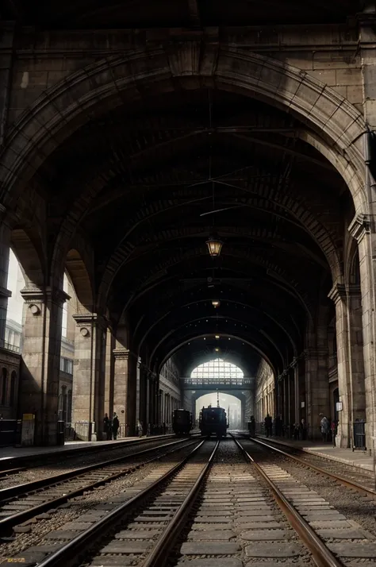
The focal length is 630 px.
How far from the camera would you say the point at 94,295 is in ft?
84.6

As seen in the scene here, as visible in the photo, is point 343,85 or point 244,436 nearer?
point 343,85

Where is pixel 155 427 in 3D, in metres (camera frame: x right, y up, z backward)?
(-2.55, -11.15, -48.72)

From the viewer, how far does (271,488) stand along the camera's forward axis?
32.8 feet

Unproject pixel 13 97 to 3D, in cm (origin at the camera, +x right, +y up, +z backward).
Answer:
(-412, 440, -1489)

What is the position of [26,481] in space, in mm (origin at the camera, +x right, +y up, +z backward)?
(-2703, -3314, -10531)

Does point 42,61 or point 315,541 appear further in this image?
point 42,61

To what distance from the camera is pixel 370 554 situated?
205 inches

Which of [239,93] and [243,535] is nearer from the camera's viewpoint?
[243,535]

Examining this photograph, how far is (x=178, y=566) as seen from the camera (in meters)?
4.84

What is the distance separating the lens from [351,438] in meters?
19.9

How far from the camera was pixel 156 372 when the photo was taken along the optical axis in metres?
50.8

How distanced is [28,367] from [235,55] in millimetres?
11023

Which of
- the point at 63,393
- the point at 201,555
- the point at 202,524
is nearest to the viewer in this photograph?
the point at 201,555

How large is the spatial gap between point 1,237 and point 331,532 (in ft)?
34.9

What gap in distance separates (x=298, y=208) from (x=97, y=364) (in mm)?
10586

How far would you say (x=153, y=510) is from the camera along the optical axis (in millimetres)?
7793

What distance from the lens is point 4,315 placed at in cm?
1557

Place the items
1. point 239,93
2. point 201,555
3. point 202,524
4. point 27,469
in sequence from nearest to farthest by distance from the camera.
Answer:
point 201,555
point 202,524
point 27,469
point 239,93

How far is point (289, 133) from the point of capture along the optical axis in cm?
1680

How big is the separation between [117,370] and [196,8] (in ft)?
80.0

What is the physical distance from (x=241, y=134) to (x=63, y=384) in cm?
3036

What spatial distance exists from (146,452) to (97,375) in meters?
5.03
